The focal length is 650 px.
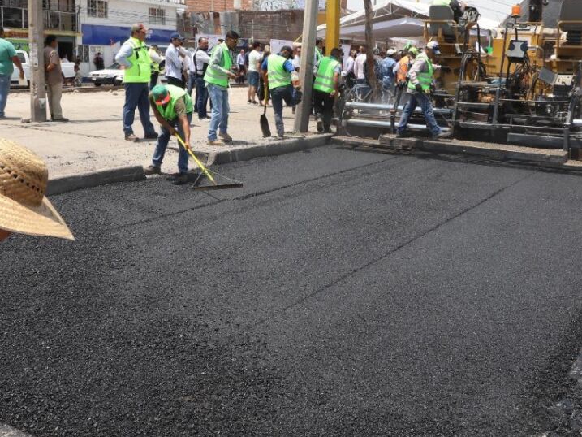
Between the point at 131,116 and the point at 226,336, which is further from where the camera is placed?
the point at 131,116

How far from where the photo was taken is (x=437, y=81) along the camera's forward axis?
1044 cm

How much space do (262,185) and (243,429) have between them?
177 inches

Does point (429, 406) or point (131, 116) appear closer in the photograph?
point (429, 406)

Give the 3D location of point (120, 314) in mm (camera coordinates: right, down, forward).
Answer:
(-931, 523, 3611)

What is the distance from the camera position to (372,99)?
43.7ft

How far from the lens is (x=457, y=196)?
22.1 feet

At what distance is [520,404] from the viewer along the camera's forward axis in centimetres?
285

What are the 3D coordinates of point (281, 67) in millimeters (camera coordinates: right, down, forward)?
(-150, -2364, 10016)

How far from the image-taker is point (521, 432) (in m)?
2.66

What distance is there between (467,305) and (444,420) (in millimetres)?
1290

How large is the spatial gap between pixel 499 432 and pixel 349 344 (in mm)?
911

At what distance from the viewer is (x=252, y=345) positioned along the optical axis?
331cm

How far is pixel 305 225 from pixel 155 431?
306 cm

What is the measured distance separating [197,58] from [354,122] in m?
4.53

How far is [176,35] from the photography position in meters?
10.9

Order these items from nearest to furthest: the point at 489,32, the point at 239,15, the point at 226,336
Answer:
the point at 226,336
the point at 489,32
the point at 239,15

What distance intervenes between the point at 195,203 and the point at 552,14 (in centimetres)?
795

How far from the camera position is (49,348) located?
3.20m

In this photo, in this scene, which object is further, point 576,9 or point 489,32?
point 489,32

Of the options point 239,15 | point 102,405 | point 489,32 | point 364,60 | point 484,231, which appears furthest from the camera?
point 239,15

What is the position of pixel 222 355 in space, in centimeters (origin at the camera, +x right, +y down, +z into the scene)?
(-33, 66, 320)

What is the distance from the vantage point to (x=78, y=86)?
23683mm
